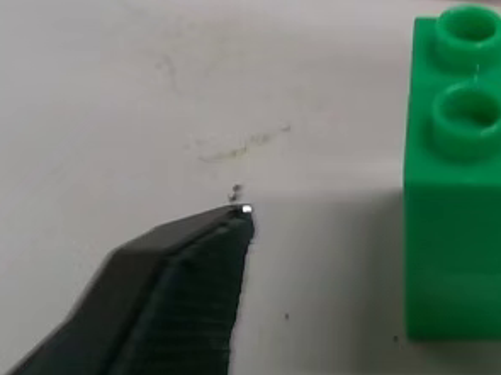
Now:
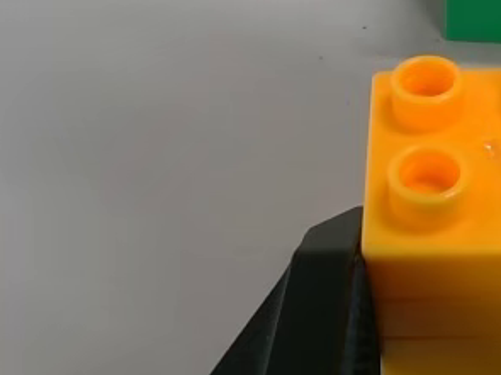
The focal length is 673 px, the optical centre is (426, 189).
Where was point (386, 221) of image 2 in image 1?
moved
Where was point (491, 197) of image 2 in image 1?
moved
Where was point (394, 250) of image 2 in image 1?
moved
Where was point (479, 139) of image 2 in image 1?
moved
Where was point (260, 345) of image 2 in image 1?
on the gripper
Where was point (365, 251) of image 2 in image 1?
on the gripper
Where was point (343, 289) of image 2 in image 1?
on the gripper
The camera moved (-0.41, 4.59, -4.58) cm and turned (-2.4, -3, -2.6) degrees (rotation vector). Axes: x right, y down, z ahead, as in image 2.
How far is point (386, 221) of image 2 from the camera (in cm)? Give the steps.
Same point in image 1: it moved, so can't triangulate
Depth ~ 7.8 cm
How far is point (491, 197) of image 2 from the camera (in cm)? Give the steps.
Same point in image 1: it moved, so can't triangulate
Depth ~ 8.0 cm
